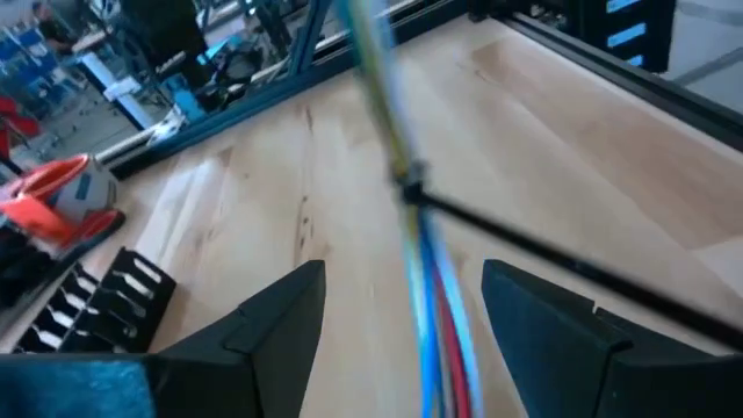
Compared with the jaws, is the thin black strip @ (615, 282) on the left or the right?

Right, that's it.

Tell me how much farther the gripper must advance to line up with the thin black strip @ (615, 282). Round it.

4 cm or so.

